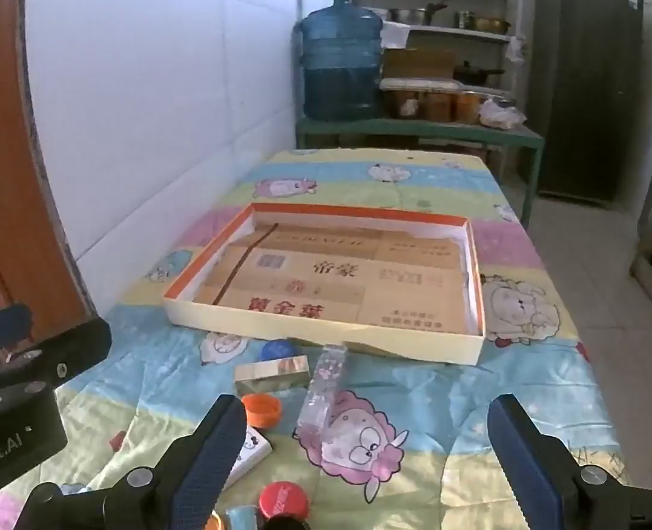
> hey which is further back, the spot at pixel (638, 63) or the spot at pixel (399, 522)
the spot at pixel (638, 63)
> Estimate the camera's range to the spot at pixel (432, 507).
19.0cm
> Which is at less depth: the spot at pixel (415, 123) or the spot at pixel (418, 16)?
the spot at pixel (415, 123)
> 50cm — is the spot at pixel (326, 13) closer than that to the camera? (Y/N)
N
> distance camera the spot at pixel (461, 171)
72.4cm
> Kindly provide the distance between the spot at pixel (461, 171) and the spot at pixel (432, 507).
67.3cm
